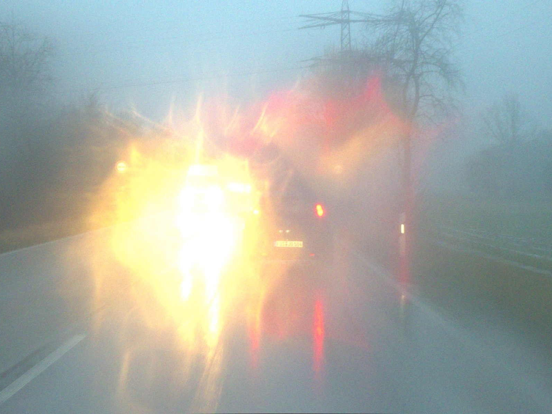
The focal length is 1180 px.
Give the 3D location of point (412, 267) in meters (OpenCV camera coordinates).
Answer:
(2.82, 1.24, 24.49)

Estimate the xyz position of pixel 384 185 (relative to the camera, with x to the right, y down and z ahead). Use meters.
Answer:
(5.23, -1.03, 57.16)

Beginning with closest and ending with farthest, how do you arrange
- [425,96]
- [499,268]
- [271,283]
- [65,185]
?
1. [499,268]
2. [271,283]
3. [425,96]
4. [65,185]

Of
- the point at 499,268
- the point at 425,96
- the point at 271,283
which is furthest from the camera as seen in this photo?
the point at 425,96

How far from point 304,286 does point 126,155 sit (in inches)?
1496

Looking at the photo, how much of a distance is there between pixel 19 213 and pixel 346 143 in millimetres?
33604

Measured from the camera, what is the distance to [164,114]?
189 ft

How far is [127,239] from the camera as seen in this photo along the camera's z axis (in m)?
57.4

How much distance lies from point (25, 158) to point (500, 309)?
37156mm

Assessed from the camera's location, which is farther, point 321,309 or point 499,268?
point 321,309

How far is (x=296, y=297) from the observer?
803 inches

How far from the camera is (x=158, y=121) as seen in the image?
189 feet

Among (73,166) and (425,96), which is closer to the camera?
(425,96)

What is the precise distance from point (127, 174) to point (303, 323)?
3807 cm

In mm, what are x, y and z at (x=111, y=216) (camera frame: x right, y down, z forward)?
(-7960, 435, 57368)

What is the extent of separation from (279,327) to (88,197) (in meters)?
38.3

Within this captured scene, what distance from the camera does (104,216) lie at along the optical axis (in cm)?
5735

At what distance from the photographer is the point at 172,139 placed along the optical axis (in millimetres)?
57595

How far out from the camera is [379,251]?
24.6m

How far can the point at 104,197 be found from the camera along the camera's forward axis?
57.3 metres

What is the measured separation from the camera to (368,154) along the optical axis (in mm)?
57218

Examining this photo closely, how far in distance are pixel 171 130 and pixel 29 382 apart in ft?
159

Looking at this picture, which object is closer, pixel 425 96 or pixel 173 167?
pixel 425 96
